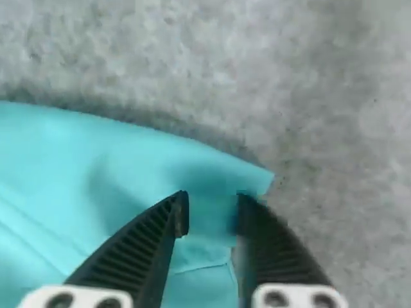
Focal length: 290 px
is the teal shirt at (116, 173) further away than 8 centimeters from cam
Yes
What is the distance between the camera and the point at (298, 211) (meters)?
0.151 meters
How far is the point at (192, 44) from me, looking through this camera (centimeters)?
12.8 centimeters
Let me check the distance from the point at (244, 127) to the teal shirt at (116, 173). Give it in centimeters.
6.3 centimeters
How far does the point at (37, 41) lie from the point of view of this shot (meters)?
0.120 meters
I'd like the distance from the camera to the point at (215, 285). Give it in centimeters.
14.1 centimeters
